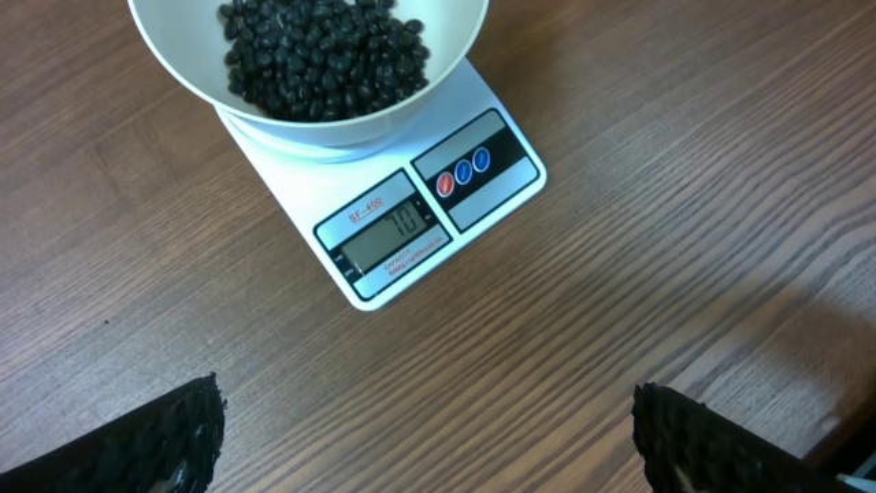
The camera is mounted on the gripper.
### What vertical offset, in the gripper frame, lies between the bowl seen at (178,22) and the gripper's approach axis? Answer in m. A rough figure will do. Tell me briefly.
Target offset 0.08m up.

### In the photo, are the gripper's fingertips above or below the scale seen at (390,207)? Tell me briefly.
The gripper's fingertips appear below the scale seen at (390,207) in the photo.

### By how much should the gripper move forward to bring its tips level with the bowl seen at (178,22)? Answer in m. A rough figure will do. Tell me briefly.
About 0.17m, forward only.

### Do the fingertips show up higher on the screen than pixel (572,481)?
Yep.

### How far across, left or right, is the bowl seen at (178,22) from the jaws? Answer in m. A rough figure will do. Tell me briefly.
For the bowl seen at (178,22): 0.13m left.

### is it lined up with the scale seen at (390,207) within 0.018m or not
Nope

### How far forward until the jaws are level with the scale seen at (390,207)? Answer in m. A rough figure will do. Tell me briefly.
0.18m more.

